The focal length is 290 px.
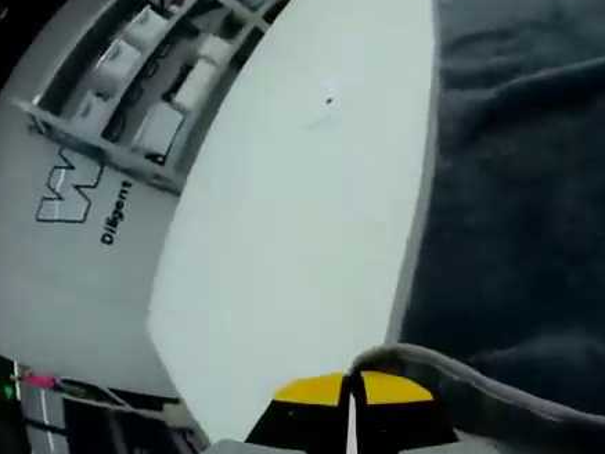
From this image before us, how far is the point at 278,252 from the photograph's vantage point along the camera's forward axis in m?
0.322

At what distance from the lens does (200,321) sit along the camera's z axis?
0.435 m

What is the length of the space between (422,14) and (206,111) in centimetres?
247.1

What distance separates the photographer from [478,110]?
18.2 centimetres

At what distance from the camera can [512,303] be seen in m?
0.129

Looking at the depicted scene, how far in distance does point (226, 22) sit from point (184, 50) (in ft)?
1.884

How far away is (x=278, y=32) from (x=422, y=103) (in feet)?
2.543

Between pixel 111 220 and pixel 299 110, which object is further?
pixel 111 220

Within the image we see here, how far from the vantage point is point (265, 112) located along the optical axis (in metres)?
0.526

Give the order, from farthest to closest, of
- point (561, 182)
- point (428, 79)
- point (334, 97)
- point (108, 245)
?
point (108, 245)
point (334, 97)
point (428, 79)
point (561, 182)

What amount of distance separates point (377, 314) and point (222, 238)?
0.322m

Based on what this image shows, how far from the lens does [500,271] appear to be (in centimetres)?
14.1

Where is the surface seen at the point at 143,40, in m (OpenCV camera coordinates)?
(-1.156, -1.278, 1.506)

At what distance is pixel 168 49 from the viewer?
2173 millimetres

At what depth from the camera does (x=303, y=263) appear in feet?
0.926

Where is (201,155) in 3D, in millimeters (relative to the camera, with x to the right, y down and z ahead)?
(-298, -206, 803)

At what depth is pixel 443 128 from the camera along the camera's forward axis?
208 mm

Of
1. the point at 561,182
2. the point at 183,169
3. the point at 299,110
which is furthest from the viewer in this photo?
the point at 183,169

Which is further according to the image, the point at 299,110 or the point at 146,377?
the point at 146,377

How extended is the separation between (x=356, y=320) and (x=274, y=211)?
188mm

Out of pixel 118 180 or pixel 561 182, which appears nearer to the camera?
pixel 561 182

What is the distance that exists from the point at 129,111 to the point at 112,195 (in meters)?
0.715

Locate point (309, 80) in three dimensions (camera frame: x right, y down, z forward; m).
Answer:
(0.004, -0.236, 0.435)
